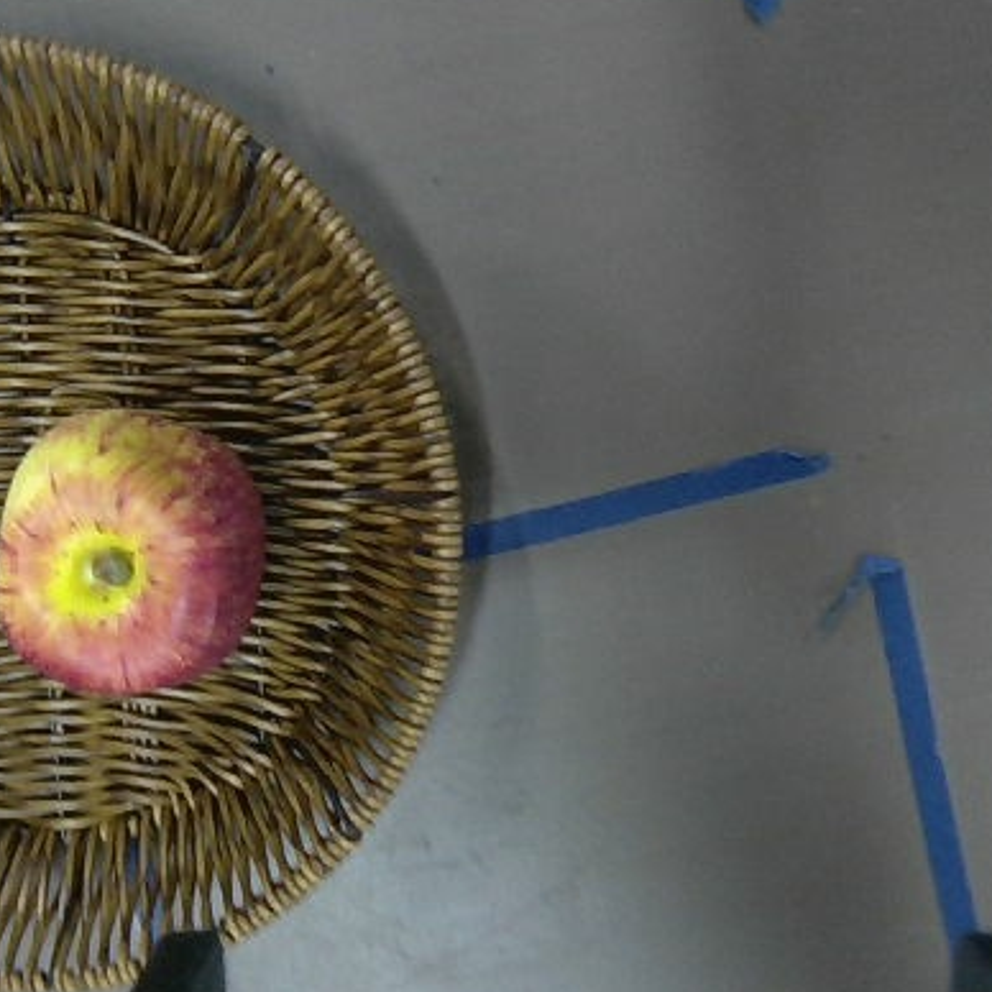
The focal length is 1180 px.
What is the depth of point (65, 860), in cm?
34.6
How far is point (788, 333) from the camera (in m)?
0.332
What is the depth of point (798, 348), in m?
0.332
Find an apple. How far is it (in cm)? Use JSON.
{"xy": [131, 535], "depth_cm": 27.6}
